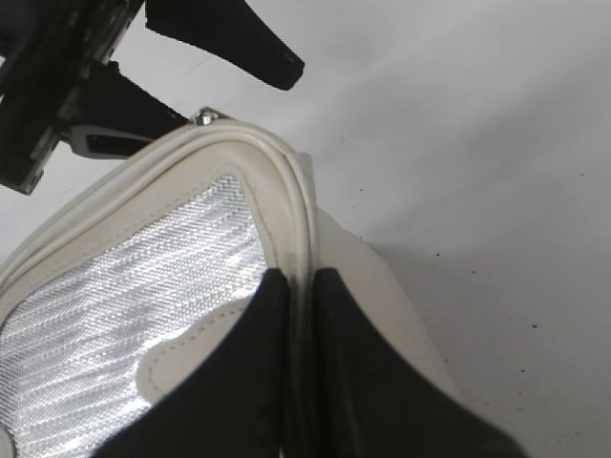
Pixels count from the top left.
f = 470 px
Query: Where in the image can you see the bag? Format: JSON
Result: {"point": [144, 277]}
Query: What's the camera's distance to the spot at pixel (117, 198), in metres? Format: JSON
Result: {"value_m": 0.151}
